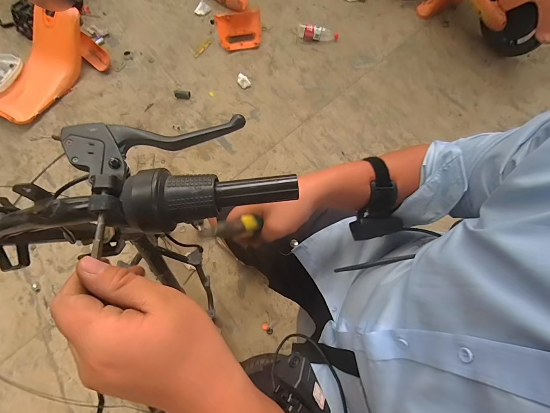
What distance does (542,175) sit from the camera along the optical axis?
214 mm

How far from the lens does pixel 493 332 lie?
0.20 metres

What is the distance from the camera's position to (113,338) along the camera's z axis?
0.16m

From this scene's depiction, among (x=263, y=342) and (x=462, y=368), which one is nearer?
(x=462, y=368)

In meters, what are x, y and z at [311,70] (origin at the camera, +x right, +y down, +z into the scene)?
(0.188, -0.713, 1.437)

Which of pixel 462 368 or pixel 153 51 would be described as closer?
pixel 462 368

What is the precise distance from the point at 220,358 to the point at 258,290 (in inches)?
32.47

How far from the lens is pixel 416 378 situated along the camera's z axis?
25.3 cm

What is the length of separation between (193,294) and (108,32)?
5.105 ft

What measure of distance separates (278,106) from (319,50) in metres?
0.44

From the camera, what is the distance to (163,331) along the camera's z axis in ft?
0.57

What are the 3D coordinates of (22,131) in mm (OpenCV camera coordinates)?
(-1205, -360, 1263)

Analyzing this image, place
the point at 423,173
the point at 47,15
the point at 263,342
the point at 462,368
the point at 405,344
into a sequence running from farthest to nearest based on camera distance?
1. the point at 47,15
2. the point at 263,342
3. the point at 423,173
4. the point at 405,344
5. the point at 462,368

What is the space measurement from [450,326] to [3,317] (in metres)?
1.38

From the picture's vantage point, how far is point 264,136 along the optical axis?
1273 millimetres

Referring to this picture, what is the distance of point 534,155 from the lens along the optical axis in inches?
8.70

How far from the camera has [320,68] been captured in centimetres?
144.6

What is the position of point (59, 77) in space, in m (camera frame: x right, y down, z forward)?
(-1.104, -0.656, 1.355)

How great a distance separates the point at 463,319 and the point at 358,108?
1.28 metres

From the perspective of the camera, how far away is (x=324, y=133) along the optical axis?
1.29 meters

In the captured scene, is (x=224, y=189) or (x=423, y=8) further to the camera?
(x=423, y=8)

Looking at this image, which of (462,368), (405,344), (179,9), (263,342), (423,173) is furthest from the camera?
(179,9)

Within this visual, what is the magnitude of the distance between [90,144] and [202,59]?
144.6 cm
